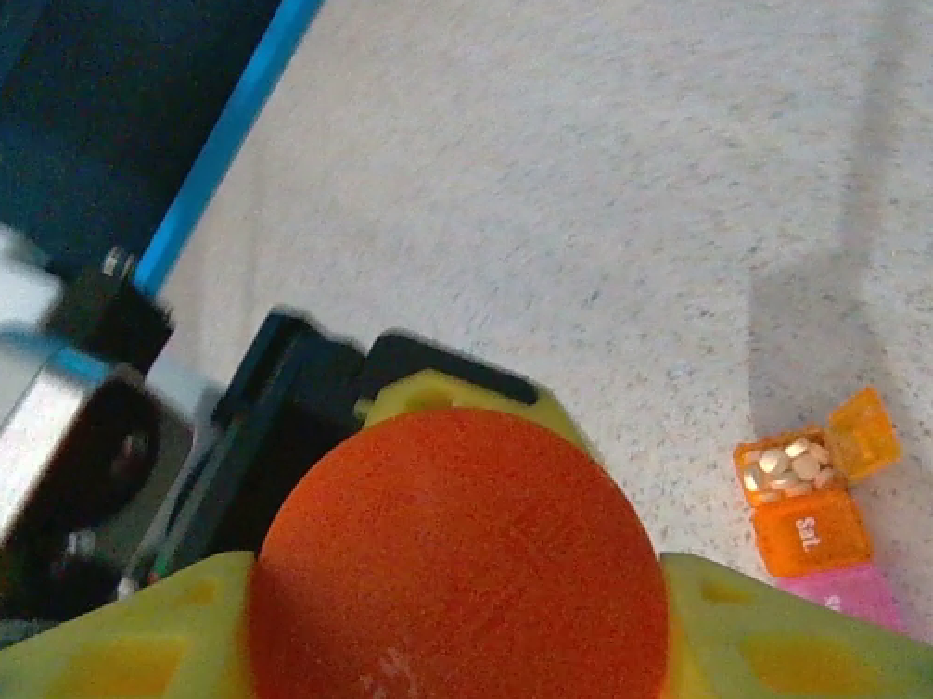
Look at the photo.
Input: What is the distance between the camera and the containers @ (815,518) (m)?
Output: 0.290 metres
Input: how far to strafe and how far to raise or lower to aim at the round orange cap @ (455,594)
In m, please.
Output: Left 0.001 metres and up 0.014 metres
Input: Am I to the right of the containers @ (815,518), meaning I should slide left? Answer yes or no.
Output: No
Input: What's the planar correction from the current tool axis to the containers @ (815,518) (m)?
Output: Right 0.145 metres and down 0.123 metres
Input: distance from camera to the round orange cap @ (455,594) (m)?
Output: 0.076 metres
